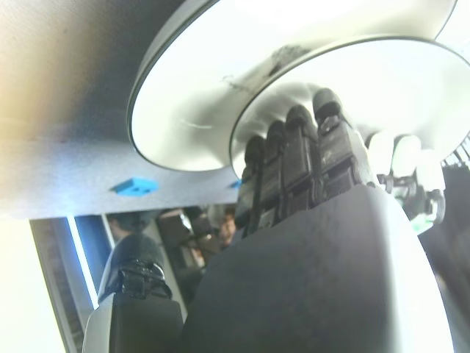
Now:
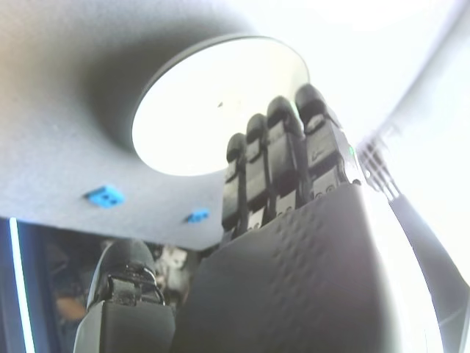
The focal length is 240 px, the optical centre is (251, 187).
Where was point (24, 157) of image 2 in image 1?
[16, 175]
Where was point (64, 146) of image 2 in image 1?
[61, 156]
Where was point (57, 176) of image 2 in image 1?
[70, 181]
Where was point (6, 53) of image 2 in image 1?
out of view
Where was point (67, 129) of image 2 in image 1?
[53, 140]
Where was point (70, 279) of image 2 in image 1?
[133, 218]
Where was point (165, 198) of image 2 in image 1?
[206, 175]
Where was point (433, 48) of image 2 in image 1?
out of view
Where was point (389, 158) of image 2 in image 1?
out of view
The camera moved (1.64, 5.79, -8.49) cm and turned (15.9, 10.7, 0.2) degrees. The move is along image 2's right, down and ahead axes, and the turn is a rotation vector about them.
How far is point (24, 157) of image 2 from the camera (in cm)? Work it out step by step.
Same point in image 1: (16, 175)
Lens distortion: small
Corrected for the turn = (16, 175) rotated by (-15.9, -10.7, -0.2) degrees = (-103, 250)
Disparity in x = -103 - 24 = -127 px
Pixels from centre = -103 - 251 = -354 px
Depth = (focal length * move right - pixels from centre * move ahead) / disparity = (240 * 1.64 - (-354) * (-8.49)) / (-127) = (393.6 - 3005.46) / (-127) = -2611.86 / (-127) = 20.6 cm
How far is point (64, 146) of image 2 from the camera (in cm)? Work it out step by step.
Same point in image 1: (61, 156)
Lens distortion: small
Corrected for the turn = (61, 156) rotated by (-15.9, -10.7, -0.2) degrees = (-26, 225)
Disparity in x = -26 - 64 = -90 px
Pixels from centre = -26 - 251 = -277 px
Depth = (focal length * move right - pixels from centre * move ahead) / disparity = (240 * 1.64 - (-277) * (-8.49)) / (-90) = (393.6 - 2351.73) / (-90) = -1958.13 / (-90) = 21.8 cm
